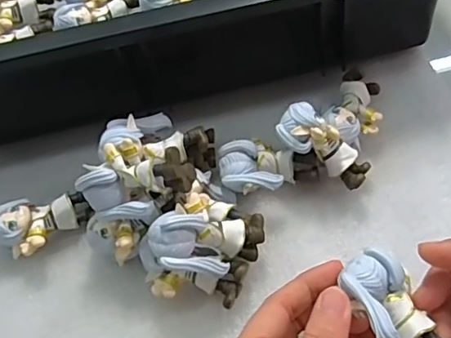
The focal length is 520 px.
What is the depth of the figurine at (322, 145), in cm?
31.6
